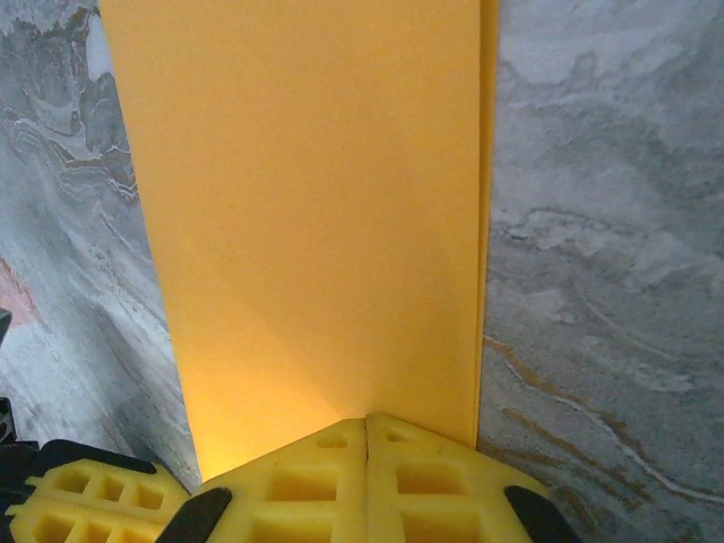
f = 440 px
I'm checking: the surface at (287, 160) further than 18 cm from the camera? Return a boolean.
false

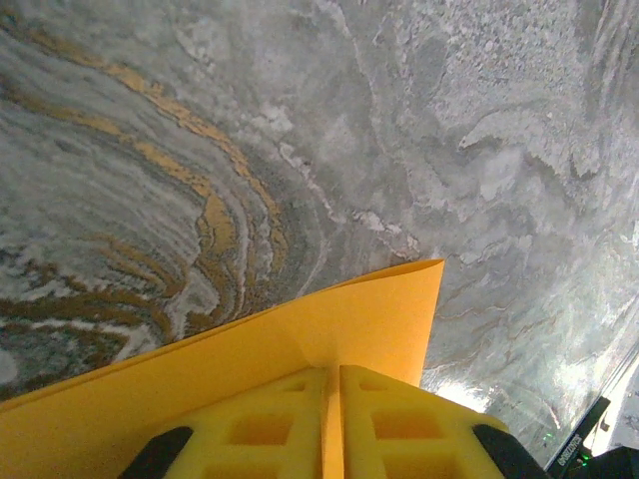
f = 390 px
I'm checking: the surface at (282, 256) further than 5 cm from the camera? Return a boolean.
true

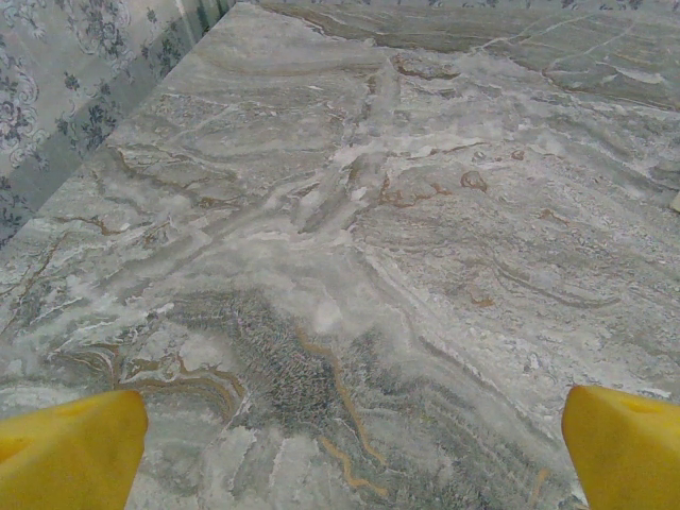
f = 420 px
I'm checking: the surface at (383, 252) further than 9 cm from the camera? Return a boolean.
true

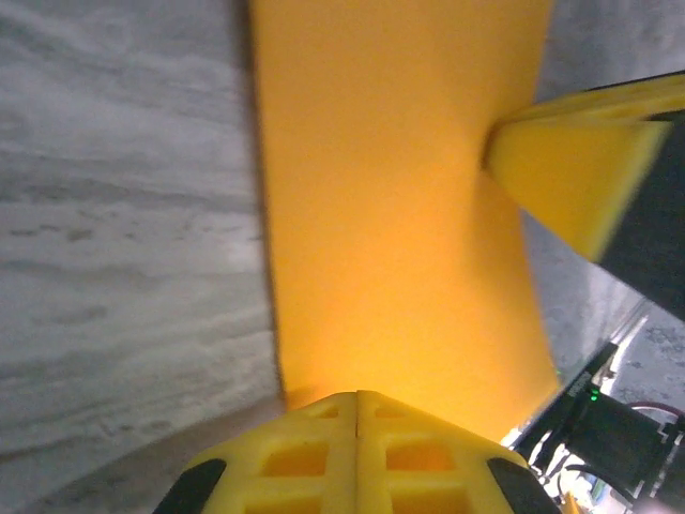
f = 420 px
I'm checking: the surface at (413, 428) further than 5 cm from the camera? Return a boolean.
true

